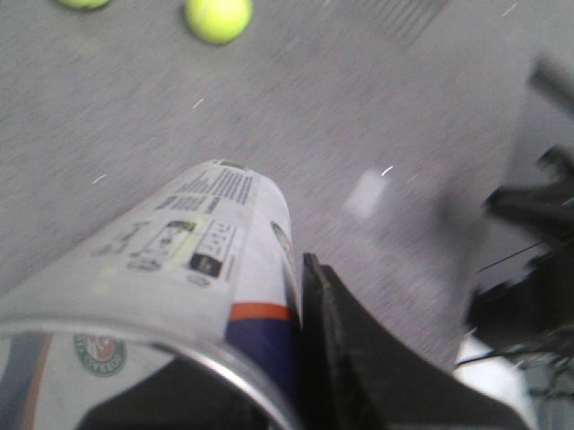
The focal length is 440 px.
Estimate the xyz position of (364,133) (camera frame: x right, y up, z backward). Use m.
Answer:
(0.086, 0.069, -0.490)

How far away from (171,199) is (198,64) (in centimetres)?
33.7

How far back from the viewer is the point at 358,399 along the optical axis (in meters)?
0.064

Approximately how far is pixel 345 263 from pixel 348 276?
1.2cm

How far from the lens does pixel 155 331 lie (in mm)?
79

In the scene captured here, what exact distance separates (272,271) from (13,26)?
0.404 m

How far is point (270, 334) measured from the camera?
93 millimetres

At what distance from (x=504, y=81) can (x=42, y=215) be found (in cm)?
61.3

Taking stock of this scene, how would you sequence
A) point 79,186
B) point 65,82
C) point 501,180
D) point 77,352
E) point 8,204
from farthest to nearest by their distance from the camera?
1. point 501,180
2. point 65,82
3. point 79,186
4. point 8,204
5. point 77,352

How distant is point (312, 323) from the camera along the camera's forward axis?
100 mm

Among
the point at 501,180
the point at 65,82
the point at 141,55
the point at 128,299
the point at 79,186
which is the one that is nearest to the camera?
the point at 128,299

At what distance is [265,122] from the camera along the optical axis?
44.7cm

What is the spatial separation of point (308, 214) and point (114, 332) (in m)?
0.339

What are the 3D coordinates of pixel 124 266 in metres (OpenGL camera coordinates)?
(-0.036, -0.016, -0.097)

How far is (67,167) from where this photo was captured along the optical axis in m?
0.354

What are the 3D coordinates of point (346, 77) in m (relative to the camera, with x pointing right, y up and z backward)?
(0.069, 0.139, -0.520)

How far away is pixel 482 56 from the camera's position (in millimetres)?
650

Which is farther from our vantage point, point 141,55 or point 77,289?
point 141,55

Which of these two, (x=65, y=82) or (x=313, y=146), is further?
(x=313, y=146)

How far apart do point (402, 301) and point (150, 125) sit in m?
0.280

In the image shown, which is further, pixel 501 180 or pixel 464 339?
pixel 501 180

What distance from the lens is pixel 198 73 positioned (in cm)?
44.6

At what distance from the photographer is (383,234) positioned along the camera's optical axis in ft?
1.423
